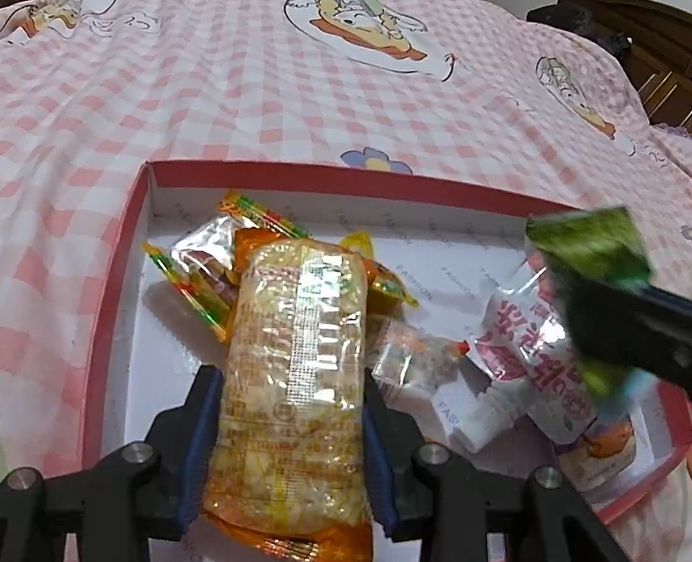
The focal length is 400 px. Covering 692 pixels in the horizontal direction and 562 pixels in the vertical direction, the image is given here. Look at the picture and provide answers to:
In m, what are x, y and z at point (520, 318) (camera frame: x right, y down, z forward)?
(0.074, 0.015, 0.155)

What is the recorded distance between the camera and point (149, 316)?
0.451 feet

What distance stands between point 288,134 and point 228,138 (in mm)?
44

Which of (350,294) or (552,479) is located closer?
(552,479)

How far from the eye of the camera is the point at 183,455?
72 millimetres

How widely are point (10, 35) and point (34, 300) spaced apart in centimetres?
53.5

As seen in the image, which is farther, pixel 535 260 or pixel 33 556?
pixel 535 260

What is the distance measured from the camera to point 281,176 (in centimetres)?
17.2

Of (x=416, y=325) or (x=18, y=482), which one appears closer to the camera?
(x=18, y=482)

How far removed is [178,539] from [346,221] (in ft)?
0.532

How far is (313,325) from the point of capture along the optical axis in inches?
4.24

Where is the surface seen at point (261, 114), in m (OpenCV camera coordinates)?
(-0.058, -0.121, 0.263)

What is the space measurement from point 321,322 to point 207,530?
0.247ft

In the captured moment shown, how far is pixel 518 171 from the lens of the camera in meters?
0.335

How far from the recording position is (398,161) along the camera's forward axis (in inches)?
10.72

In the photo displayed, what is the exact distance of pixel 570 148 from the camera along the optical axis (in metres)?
0.466

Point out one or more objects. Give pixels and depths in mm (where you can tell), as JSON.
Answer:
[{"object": "pink checked bed cover", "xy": [103, 92], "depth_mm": 217}, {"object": "red-rimmed shallow box", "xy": [117, 287], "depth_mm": 118}, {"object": "long clear-wrapped orange snack packet", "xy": [297, 351]}, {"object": "red-and-white pouch", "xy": [523, 344], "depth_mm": 149}]

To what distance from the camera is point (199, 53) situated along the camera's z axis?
0.322 meters
